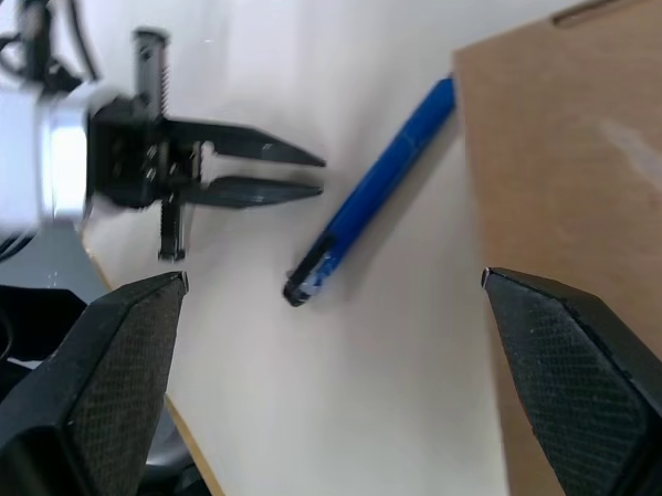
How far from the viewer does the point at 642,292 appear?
0.307 feet

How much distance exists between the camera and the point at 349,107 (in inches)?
8.36

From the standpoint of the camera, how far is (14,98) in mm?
150

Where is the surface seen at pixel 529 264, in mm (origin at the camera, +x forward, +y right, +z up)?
(107, 48, -4)

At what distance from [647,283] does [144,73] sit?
0.20 m

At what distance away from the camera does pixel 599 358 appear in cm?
6.5

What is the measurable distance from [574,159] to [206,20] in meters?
0.26

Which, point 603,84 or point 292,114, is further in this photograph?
point 292,114

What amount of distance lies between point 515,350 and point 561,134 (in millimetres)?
58

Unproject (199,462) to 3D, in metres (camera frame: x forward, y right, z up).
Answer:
(0.208, -0.064, -0.104)

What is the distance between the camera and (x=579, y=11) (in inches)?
4.55

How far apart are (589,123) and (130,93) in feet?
0.97

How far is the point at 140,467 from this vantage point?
7.1 cm

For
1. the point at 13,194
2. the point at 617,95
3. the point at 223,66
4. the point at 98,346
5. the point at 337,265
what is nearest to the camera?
the point at 98,346

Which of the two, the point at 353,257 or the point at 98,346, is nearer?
the point at 98,346

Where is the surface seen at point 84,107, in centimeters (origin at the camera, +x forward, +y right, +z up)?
(16.3, -9.4, 5.4)

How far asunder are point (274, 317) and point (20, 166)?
0.12 meters

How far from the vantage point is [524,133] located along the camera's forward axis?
0.12 metres

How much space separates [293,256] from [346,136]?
0.06 meters

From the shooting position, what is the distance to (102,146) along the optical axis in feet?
0.55

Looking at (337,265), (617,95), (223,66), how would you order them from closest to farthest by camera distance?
1. (617,95)
2. (337,265)
3. (223,66)

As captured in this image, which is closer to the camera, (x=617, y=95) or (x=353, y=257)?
(x=617, y=95)

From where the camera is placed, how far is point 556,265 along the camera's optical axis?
0.10m
